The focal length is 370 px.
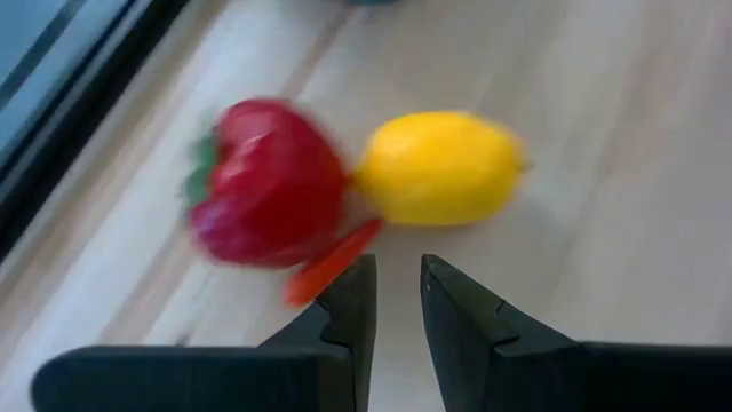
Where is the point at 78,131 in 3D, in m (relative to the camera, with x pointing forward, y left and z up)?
(0.202, 0.160, 0.043)

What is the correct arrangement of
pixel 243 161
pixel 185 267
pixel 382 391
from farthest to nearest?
pixel 185 267, pixel 382 391, pixel 243 161

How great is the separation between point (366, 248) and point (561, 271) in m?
0.089

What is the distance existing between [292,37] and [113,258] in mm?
153

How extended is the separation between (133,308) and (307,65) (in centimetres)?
15.5

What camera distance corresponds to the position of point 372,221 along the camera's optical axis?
0.580 ft

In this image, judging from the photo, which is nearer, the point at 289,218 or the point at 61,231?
the point at 289,218

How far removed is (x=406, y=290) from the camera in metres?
0.172

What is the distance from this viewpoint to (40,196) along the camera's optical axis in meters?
0.199

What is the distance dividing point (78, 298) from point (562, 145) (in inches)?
10.02

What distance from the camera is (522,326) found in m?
0.064

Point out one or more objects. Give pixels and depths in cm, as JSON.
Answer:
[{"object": "lemon", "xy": [440, 168], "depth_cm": 13.7}, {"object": "red tomato", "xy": [265, 182], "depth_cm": 12.4}]

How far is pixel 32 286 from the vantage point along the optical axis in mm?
191

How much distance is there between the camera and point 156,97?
20.9 centimetres

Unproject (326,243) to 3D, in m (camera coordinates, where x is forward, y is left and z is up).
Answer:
(0.153, 0.017, -0.014)

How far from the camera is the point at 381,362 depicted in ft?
0.545

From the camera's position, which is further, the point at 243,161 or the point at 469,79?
the point at 469,79

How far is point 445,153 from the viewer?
138mm
